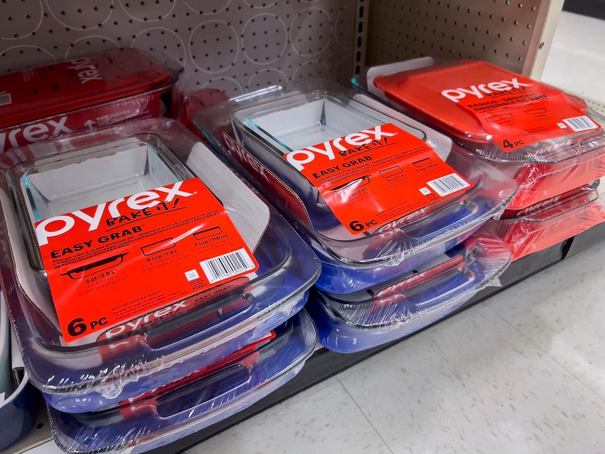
Query: The pyrex logo at (112, 211) — depth (centimeters)? Digits only.
Result: 48.4
Query: Point (492, 193) — depth (centimeters)? Digits only.
Result: 56.2
Query: The red pyrex label at (139, 254) — depth (centimeters)? Digits only.
Result: 45.5
